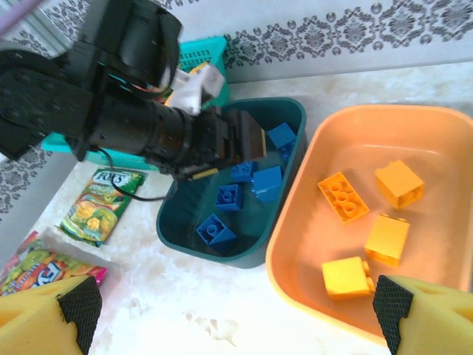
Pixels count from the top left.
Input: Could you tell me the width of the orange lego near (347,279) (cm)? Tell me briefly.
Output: Somewhere near 4.3 centimeters.
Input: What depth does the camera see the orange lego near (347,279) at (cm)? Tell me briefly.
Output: Maybe 27.9 centimeters.
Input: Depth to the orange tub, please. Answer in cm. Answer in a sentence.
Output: Its depth is about 37.6 centimeters.
